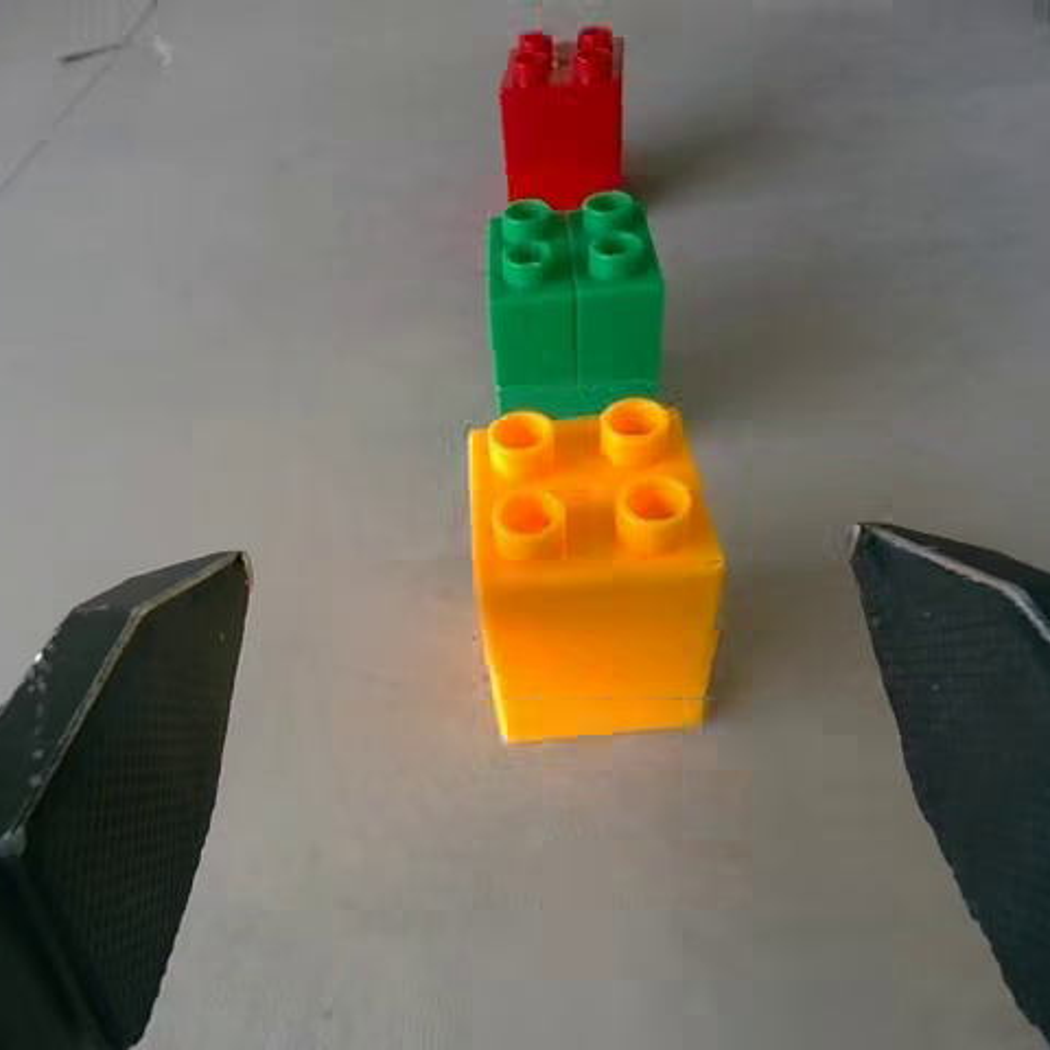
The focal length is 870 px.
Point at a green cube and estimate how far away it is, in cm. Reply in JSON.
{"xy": [528, 239], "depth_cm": 16.2}
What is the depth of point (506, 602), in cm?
10.9
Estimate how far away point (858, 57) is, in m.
0.281
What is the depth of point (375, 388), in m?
0.190
